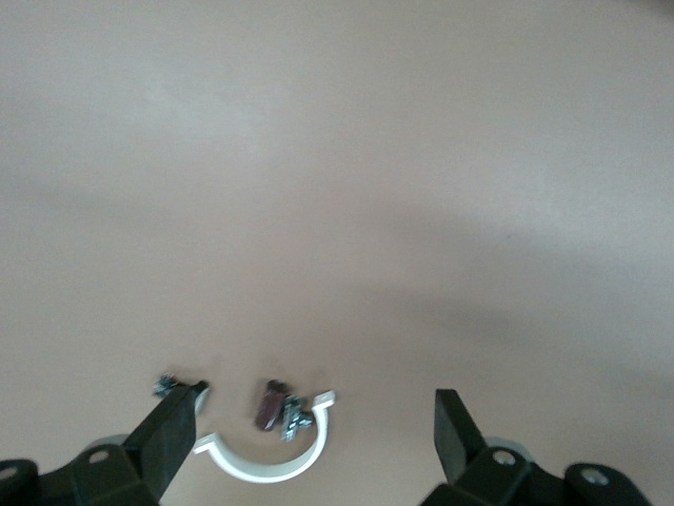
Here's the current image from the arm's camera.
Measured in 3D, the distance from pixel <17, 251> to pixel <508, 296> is 618 mm.
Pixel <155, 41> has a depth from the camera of 451 mm.
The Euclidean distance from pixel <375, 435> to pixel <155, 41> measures 563 mm.
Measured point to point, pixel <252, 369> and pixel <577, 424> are 459 mm apart.
